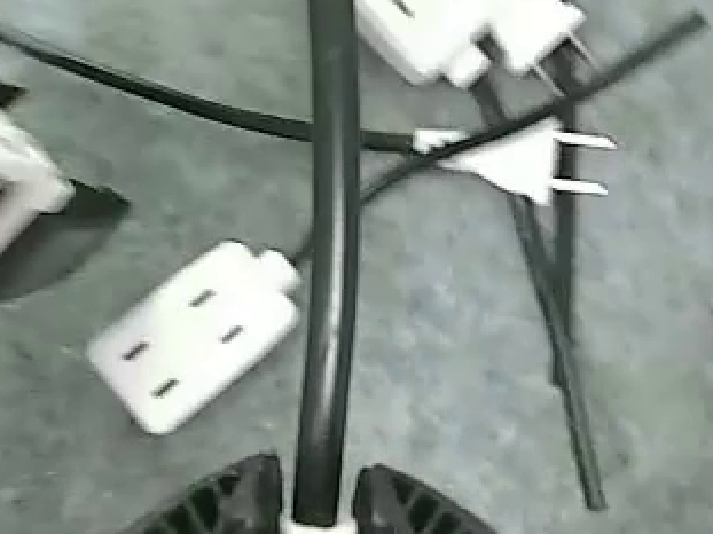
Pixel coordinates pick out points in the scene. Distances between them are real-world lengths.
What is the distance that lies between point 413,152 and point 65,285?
10.3 centimetres

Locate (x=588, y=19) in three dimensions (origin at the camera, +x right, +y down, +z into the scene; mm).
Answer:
(67, -71, 305)

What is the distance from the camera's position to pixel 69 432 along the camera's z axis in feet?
0.930

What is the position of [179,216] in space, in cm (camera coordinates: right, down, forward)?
(-4.9, -1.4, 28.9)

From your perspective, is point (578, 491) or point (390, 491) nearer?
point (390, 491)

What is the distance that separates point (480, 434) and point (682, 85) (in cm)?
11.7

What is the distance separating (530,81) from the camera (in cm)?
30.1

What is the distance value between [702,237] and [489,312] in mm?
66

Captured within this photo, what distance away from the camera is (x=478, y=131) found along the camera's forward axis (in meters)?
0.289

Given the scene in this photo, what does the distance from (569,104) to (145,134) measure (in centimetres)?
12.0

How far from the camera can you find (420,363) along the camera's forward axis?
0.954 feet

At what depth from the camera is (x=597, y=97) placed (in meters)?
0.302

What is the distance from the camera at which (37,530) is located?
0.921 feet

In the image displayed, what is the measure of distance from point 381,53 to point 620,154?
7.4cm

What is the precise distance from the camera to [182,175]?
290 mm

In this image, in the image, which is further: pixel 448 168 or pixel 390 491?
pixel 448 168

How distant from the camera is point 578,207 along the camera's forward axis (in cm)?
29.9

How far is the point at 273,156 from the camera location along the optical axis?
0.961ft

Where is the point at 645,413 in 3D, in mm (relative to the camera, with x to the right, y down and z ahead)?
(82, 42, 294)

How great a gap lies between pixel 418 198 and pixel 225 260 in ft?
0.188
